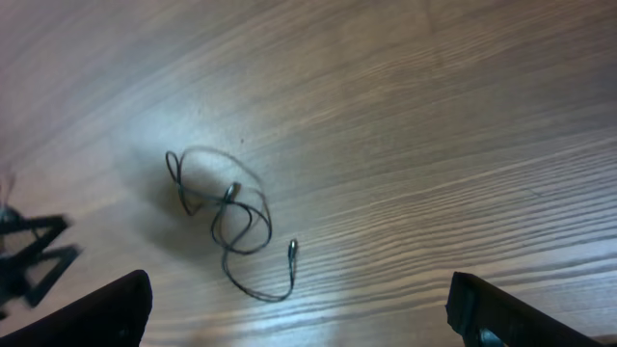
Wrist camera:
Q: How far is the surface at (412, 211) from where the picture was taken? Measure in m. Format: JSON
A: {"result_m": 0.382}
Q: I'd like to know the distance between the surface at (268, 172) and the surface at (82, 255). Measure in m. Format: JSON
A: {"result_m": 0.392}
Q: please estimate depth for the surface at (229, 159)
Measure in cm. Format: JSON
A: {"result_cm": 43.6}
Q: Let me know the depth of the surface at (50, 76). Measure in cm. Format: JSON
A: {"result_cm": 49.9}
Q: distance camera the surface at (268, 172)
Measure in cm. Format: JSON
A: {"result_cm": 42.3}
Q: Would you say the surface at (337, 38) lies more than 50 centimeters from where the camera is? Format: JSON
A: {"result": false}
